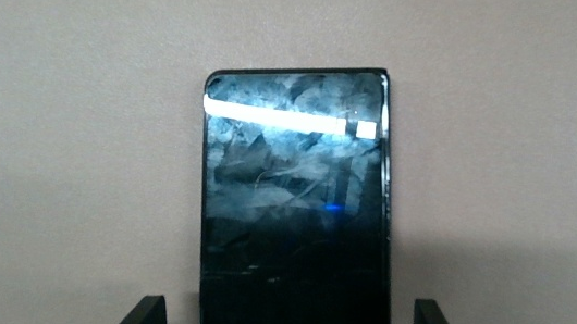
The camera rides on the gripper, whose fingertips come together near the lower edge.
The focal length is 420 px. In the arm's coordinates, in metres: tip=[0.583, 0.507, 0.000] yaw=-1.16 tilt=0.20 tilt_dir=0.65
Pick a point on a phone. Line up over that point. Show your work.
Phone: pixel (295, 236)
Going straight down, the gripper lands at: (293, 309)
Error right in the picture ≈ 0.002 m
Error up in the picture ≈ 0.029 m
Picture right, in the arm's axes = (cos(yaw), sin(yaw)) = (cos(-1.16), sin(-1.16)) = (0.399, -0.917)
Picture up, in the arm's axes = (-sin(yaw), cos(yaw)) = (0.917, 0.399)
Move = error right × picture right + error up × picture up = 0.002 × (0.399, -0.917) + 0.029 × (0.917, 0.399) = (0.027, 0.010) m
Goal = tip + move = (0.583, 0.507) + (0.027, 0.010) = (0.610, 0.517) m
Distance to move = √(0.027² + 0.010²) = 0.029 m
Lined up before the move (within 0.02 m)? 0.029 ≥ 0.02, so no
